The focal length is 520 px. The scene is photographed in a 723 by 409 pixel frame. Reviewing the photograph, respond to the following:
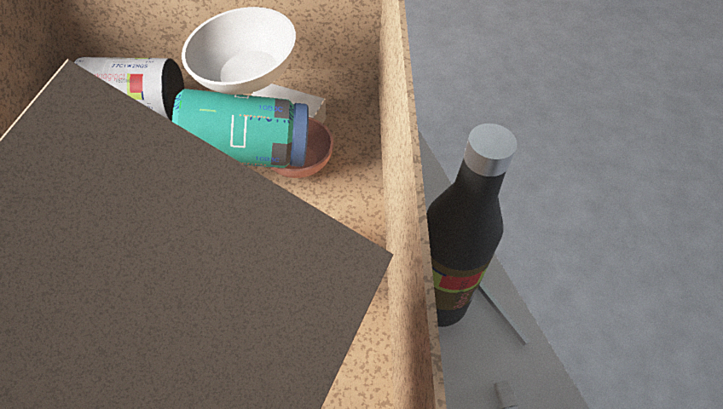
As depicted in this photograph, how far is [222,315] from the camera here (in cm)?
21.0

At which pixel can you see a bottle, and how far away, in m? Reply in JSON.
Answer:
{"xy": [468, 221], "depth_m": 0.364}

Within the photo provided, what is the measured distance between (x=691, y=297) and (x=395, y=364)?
50.00 inches

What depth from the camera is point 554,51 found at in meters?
1.95

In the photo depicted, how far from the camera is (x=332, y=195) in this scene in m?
0.58

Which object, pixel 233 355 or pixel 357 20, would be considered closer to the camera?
pixel 233 355

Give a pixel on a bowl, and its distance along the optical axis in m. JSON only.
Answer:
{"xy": [240, 50], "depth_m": 0.557}

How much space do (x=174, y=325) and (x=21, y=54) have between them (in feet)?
1.64

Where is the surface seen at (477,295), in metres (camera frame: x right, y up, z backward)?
(0.115, -0.090, -0.515)

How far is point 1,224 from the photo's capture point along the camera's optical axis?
18.9 centimetres

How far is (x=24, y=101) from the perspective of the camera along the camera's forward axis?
55.8cm

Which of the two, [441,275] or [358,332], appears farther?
[358,332]

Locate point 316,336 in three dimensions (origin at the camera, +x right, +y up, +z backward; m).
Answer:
(-0.019, -0.057, -0.221)

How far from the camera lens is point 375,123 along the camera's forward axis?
642 millimetres

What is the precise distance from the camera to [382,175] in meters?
0.59

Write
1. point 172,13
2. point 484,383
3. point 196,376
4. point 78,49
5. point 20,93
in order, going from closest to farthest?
point 196,376 → point 484,383 → point 20,93 → point 172,13 → point 78,49

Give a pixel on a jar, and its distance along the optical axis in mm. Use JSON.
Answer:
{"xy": [246, 126], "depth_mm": 498}

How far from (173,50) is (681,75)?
74.42 inches

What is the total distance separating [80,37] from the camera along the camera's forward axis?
0.65 m

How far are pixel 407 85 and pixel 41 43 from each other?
0.47m
